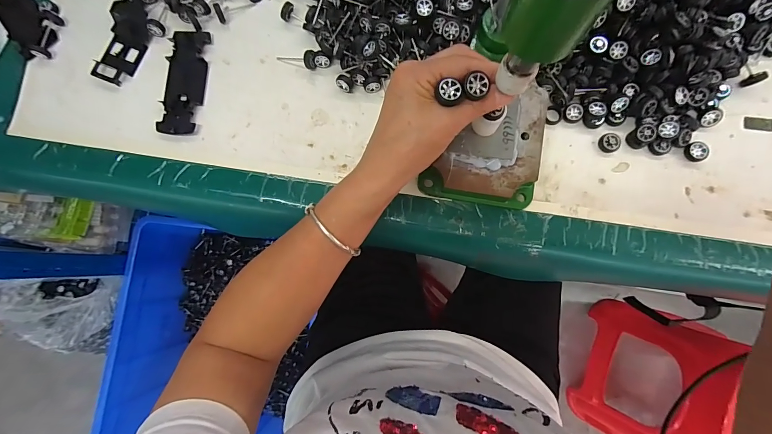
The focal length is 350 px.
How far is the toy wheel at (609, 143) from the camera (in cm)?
36.2
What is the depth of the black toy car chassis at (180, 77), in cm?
40.1
